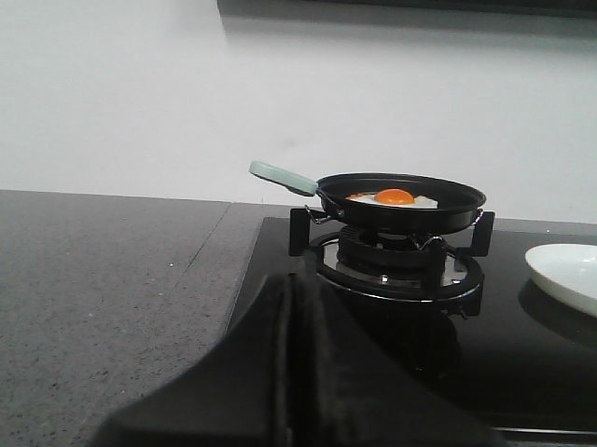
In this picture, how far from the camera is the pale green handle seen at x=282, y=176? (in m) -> The depth is 0.379 m.
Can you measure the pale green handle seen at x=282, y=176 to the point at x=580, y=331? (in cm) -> Roughly 26.7 cm.
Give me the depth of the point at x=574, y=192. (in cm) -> Close to 74.5 cm.
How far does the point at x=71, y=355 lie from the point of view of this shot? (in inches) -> Around 11.9 in.
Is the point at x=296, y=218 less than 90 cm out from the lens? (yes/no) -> Yes
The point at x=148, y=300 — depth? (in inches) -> About 15.1 in.
